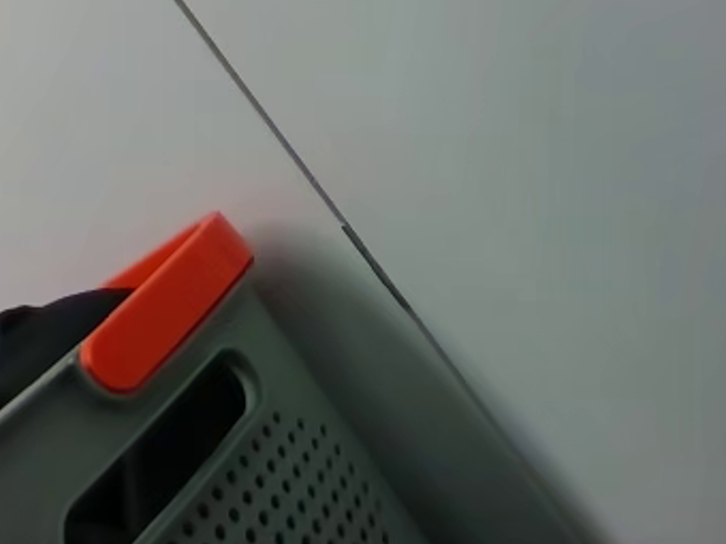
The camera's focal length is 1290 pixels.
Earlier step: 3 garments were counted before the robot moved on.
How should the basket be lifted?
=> By its handles, keeping it level
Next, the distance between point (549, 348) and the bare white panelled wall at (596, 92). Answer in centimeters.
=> 11.8
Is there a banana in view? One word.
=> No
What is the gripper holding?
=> Nothing that can be seen
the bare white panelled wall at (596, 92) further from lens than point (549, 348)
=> no
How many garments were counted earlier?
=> 3 garments were counted earlier.
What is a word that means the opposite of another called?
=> An antonym
